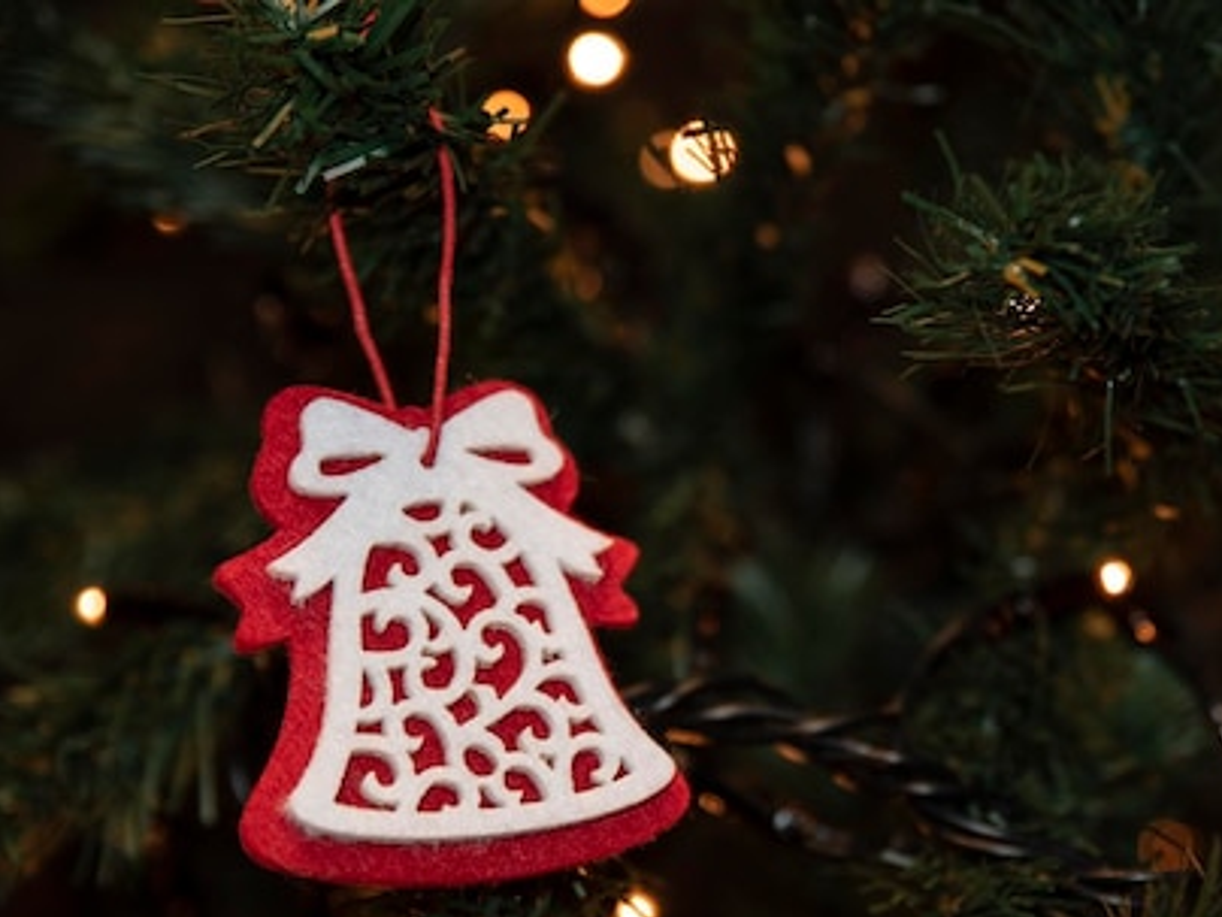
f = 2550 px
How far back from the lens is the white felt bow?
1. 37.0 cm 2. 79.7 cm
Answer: 1. 37.0 cm
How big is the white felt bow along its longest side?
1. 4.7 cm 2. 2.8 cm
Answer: 1. 4.7 cm
